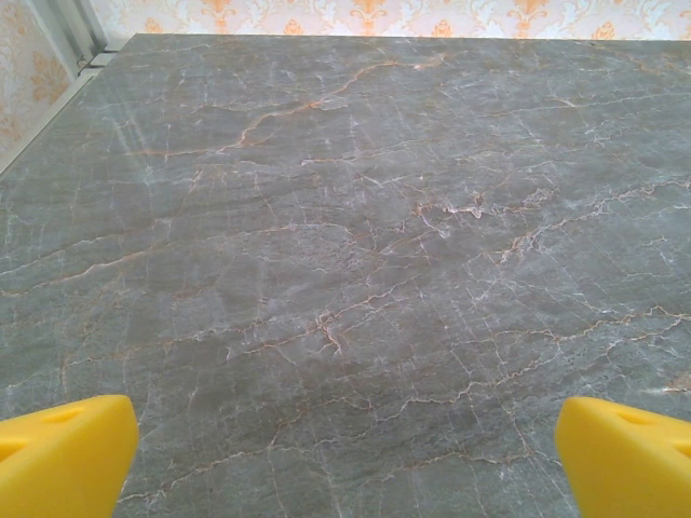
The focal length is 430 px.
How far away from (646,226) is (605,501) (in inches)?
7.79

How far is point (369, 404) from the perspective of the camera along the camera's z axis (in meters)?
0.172

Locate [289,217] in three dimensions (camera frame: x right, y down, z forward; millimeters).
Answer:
(-28, -24, 240)

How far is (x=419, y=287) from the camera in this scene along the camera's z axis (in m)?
0.207

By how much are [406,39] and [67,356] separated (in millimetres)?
350

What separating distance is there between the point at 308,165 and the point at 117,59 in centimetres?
23.4

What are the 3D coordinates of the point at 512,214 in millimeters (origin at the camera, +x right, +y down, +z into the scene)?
(96, -25, 235)

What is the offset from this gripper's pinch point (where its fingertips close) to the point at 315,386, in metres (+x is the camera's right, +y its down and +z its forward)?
(-0.011, 0.018, 0.084)

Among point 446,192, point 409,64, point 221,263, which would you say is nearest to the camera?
point 221,263

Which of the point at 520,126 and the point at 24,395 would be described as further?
the point at 520,126

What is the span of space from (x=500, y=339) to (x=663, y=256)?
0.103m

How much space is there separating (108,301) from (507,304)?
7.59 inches

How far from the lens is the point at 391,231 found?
231 millimetres

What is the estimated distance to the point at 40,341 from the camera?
0.195 meters

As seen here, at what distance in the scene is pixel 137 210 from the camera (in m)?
0.248

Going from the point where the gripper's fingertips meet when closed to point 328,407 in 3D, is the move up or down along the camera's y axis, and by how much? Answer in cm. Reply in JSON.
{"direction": "down", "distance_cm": 2.5}

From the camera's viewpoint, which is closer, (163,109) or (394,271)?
(394,271)

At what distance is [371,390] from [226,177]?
161 mm

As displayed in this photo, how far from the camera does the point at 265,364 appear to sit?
0.184m

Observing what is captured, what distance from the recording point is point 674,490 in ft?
0.206

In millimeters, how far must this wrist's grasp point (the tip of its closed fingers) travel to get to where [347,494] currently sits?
76

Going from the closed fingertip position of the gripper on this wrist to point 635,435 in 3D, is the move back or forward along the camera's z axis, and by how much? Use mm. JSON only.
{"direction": "back", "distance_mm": 22}

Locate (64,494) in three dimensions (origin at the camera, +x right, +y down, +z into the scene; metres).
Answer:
(-0.048, 0.041, 0.073)

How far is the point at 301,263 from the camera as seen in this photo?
21.8 cm

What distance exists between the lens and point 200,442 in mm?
164

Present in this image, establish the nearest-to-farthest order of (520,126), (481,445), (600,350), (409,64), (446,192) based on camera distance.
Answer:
(481,445)
(600,350)
(446,192)
(520,126)
(409,64)

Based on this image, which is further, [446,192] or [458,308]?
[446,192]
